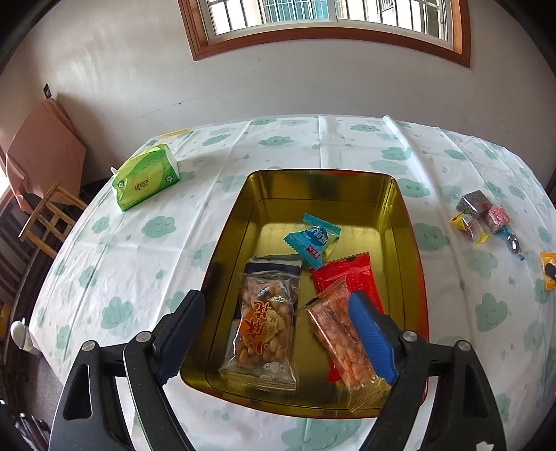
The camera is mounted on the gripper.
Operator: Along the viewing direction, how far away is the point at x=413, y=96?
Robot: 78.9 cm
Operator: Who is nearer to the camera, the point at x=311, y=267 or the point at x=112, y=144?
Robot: the point at x=311, y=267
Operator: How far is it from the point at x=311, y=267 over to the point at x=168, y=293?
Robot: 16.3 cm
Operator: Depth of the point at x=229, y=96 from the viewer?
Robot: 100.6 cm
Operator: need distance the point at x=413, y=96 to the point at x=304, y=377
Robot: 128.9 cm
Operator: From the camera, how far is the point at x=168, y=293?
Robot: 21.8 cm
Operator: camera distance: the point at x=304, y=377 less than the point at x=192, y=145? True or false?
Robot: true
